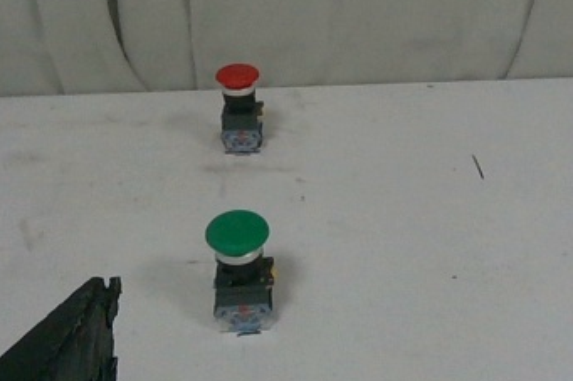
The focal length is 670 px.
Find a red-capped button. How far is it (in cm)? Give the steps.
Position in the image: (236, 76)
Edge pixels: (215, 77), (257, 77)
Span in pixels = 257 - 215 = 42 px
True span ≈ 3.6 cm
Depth = focal length * true span / span in pixels = 670 * 3.6 / 42 = 57.4 cm
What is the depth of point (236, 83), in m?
0.573
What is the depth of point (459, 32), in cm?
68.0
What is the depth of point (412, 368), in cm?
40.6
